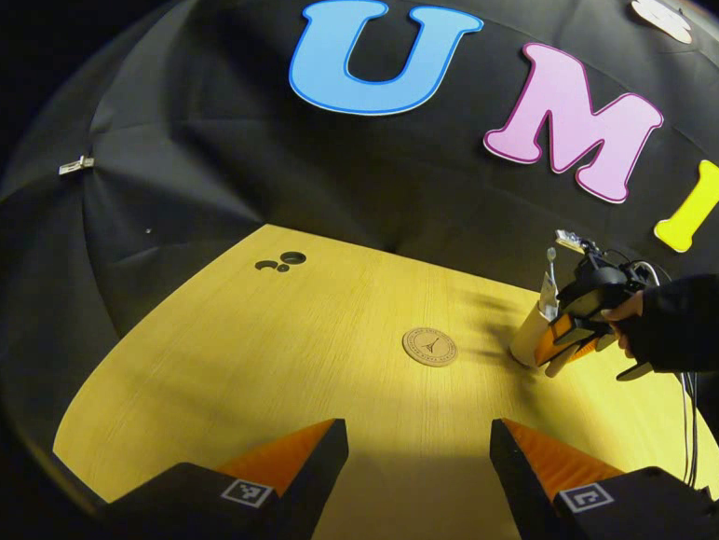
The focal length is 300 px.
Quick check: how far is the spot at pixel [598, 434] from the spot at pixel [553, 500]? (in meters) Roughly 0.415 m in a straight line.
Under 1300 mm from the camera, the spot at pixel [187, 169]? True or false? True.
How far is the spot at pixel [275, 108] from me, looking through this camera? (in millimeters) Estimated at 508 mm.
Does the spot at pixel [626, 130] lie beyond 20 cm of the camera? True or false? True.
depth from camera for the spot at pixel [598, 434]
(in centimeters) The depth is 27.5 cm.
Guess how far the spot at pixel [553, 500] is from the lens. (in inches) 2.1 in from the camera.
